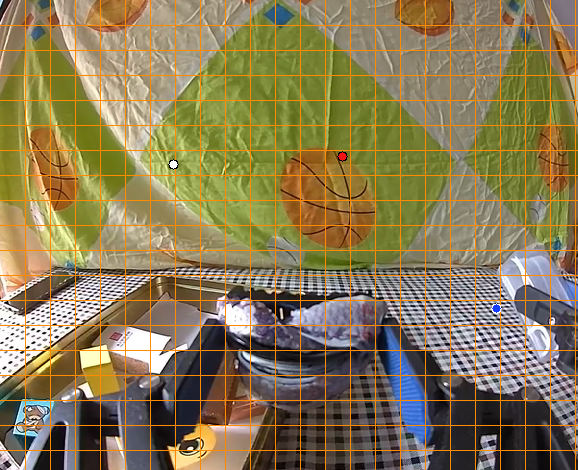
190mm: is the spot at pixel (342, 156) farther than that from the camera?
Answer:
Yes.
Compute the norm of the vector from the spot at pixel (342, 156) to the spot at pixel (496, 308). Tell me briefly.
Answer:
Just about 338mm.
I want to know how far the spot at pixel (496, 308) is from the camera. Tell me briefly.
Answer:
Roughly 347mm from the viewpoint.
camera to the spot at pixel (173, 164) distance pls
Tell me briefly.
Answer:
Around 427mm.
